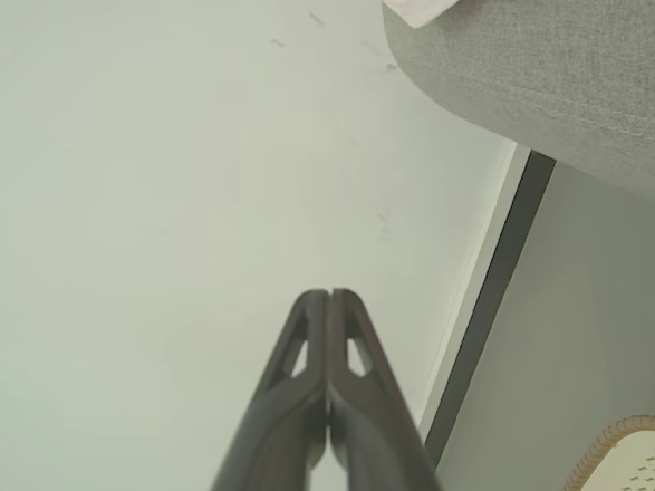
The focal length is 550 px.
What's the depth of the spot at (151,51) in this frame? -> About 57.7 cm.
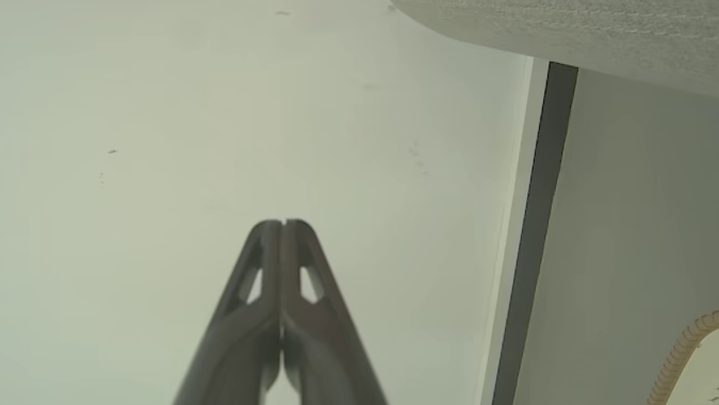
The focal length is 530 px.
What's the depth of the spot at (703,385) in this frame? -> About 42.2 cm.
